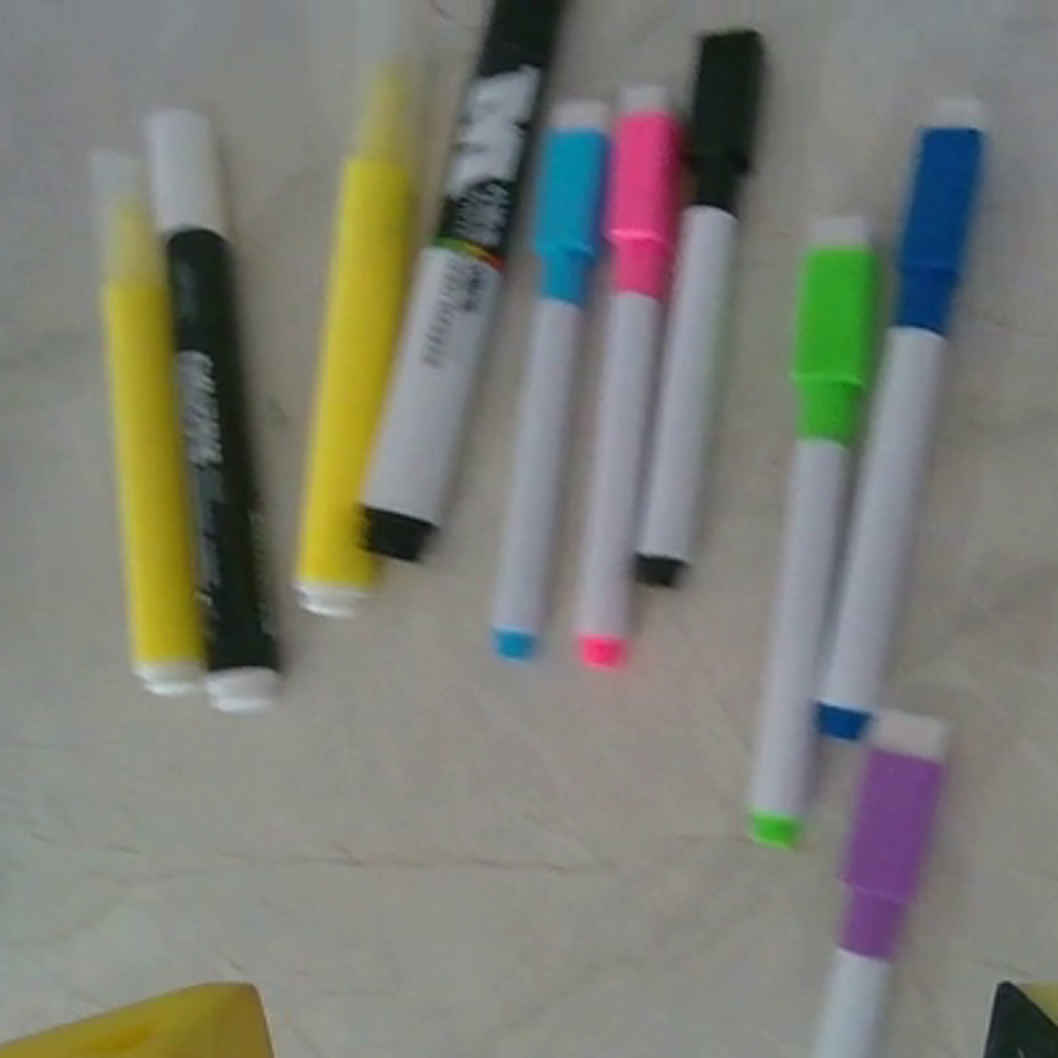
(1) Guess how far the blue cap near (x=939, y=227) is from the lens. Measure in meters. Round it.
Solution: 0.18 m from the camera.
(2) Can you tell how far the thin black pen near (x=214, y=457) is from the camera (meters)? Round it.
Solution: Close to 0.23 m.
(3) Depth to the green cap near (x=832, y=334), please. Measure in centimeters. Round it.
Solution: Somewhere near 19 cm.
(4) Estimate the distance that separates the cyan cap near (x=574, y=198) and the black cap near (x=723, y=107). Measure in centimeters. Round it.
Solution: Roughly 3 cm in a straight line.
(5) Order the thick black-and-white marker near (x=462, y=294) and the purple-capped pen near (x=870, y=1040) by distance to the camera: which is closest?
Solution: The purple-capped pen is the nearer one.
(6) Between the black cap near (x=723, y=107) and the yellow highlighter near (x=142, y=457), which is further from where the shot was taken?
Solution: The yellow highlighter, it's more distant.
